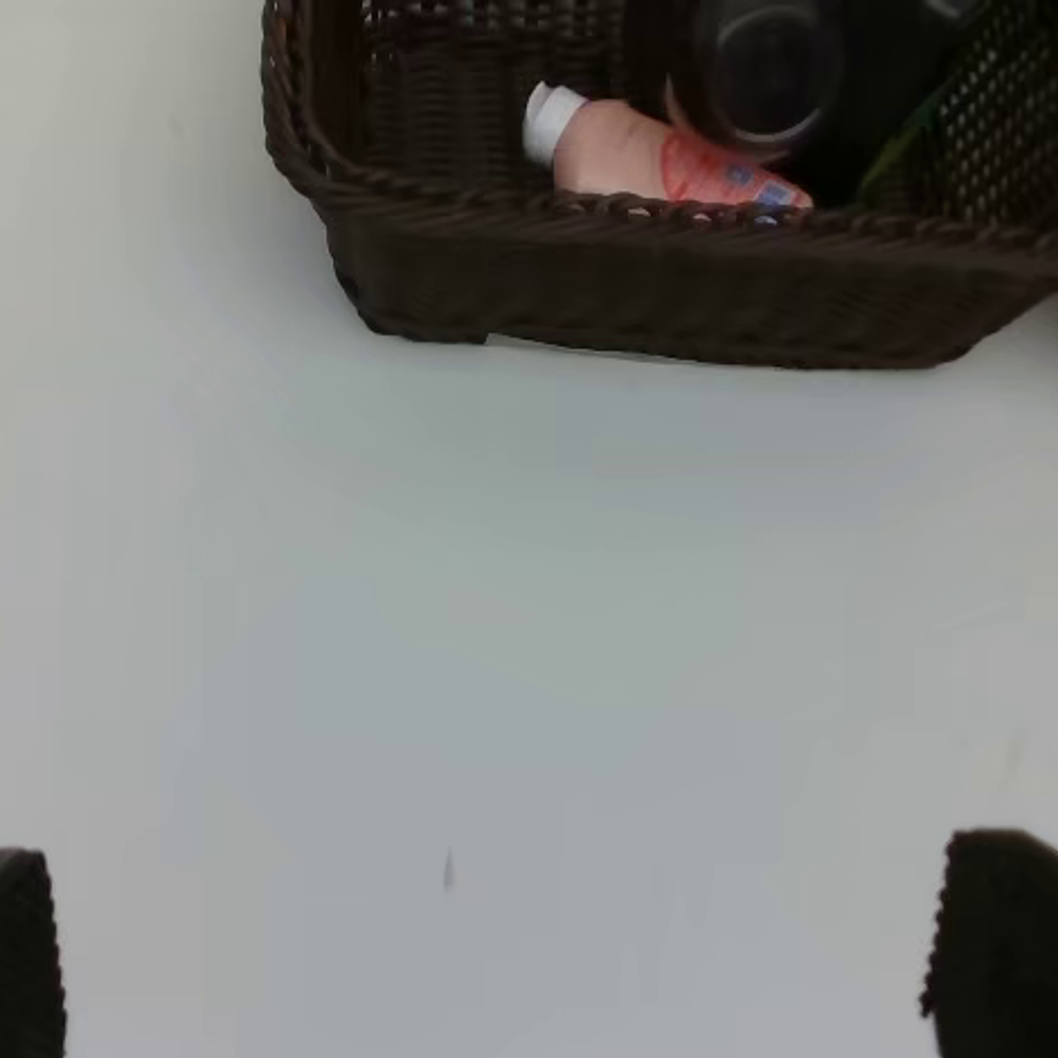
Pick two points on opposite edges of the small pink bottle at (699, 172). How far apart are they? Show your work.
True span ≈ 10.6 cm
Endpoints: (526, 129), (812, 200)
Span in pixels = sqrt((812 - 526)^2 + (200 - 129)^2) = 295 px
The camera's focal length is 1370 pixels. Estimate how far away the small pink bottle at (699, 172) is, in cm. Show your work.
Depth = focal length * true span / span in pixels = 1370 * 10.6 / 295 = 49.2 cm
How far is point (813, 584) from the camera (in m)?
0.48
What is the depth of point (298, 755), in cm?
42.7
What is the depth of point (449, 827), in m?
0.42
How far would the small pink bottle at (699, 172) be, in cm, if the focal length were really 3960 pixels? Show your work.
Depth = focal length * true span / span in pixels = 3960 * 10.6 / 295 = 142.3 cm
